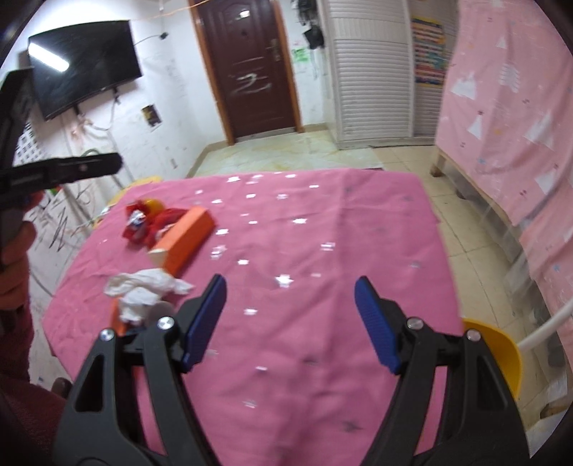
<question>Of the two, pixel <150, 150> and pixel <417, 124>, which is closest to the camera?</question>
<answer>pixel <150, 150></answer>
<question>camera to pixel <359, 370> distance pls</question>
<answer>0.13 m</answer>
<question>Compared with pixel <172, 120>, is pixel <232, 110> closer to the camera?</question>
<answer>no</answer>
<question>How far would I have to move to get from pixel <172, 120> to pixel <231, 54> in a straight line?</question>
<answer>0.95 m</answer>
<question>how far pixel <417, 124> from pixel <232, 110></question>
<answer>1.98 m</answer>
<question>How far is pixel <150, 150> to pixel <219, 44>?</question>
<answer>1.39 m</answer>
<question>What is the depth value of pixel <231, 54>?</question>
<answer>1.75 m</answer>
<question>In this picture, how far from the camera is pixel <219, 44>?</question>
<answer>1.64 m</answer>
